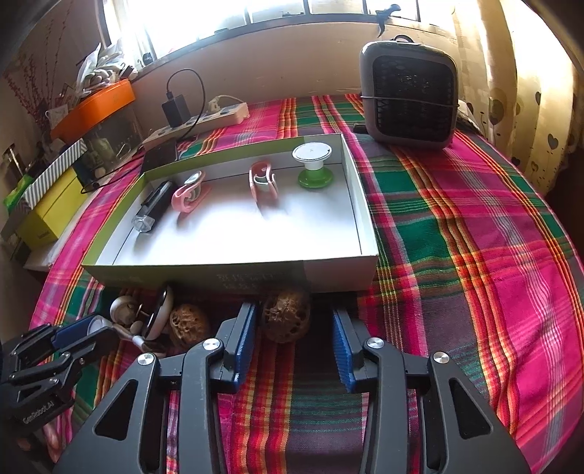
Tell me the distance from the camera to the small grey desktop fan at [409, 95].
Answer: Approximately 7 in.
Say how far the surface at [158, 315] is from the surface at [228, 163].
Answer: It comes to 7 in.
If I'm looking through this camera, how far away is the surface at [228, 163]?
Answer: Roughly 9 in.
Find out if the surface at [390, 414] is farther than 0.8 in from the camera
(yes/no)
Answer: Yes.
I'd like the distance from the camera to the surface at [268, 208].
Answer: It's roughly 7 in from the lens.
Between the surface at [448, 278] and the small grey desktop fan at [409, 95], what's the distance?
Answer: I'd say 8 in.
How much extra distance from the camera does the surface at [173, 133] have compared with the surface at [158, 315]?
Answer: By about 11 in.
